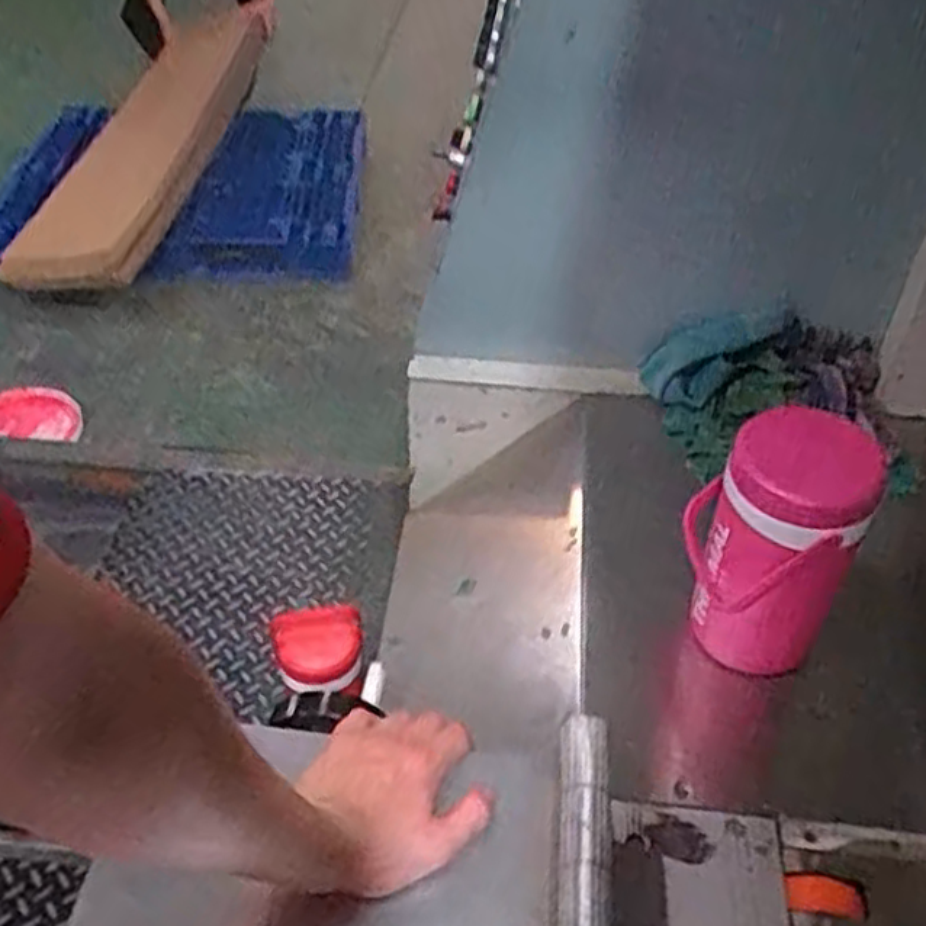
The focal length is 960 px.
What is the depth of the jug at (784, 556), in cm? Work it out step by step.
Edges: (830, 412), (711, 658)
True size ≈ 23.8 cm
Size in pixels = √((830 - 711)² + (658 - 412)²) = 273 px
Distance from the camera = focal length · true size / size in pixels = 960 · 23.8 / 273 = 83.7 cm
